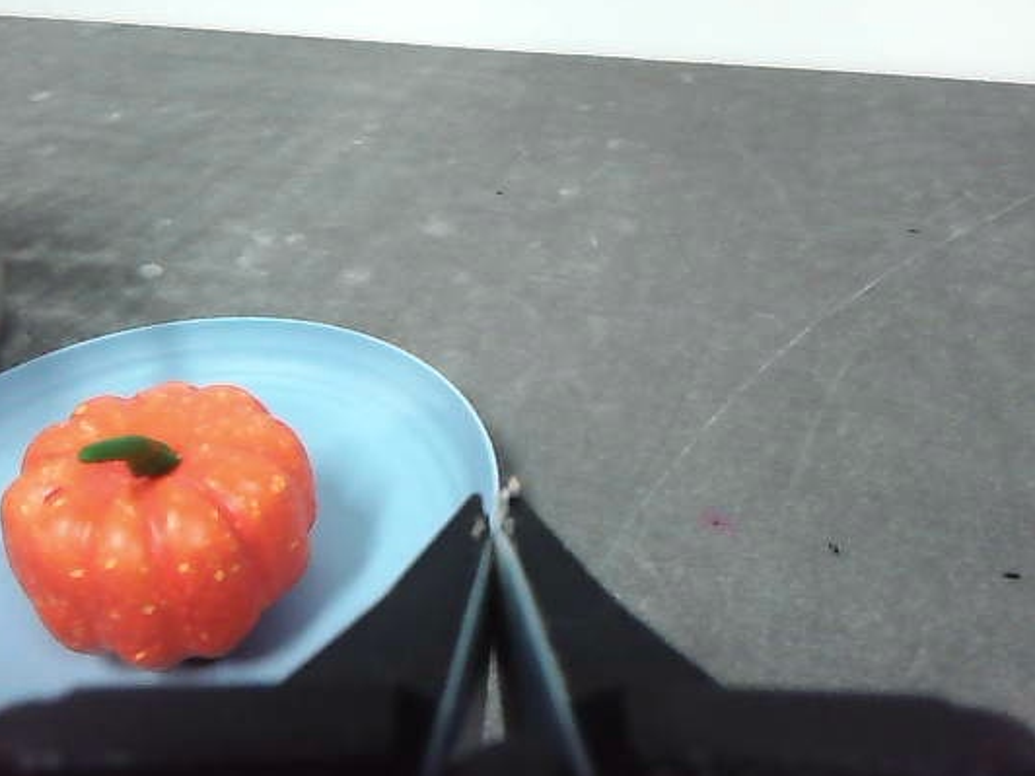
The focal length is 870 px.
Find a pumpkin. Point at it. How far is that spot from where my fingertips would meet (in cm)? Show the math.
Where the fingertips would meet: pixel (493, 516), depth ≈ 13.4 cm
Pumpkin: pixel (156, 510), depth ≈ 22.1 cm
Forward = object depth - fingertip depth = 22.1 - 13.4 = 8.7 cm
Right of the fingertips ≈ -8.5 cm
Down from the fingertips ≈ 1.5 cm
Total distance = sqrt(forward^2 + right^2 + down^2) = sqrt(8.7^2 + (-8.5)^2 + 1.5^2) = 12.3 cm
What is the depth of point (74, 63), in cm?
71.3
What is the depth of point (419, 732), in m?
0.068
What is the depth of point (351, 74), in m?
0.695
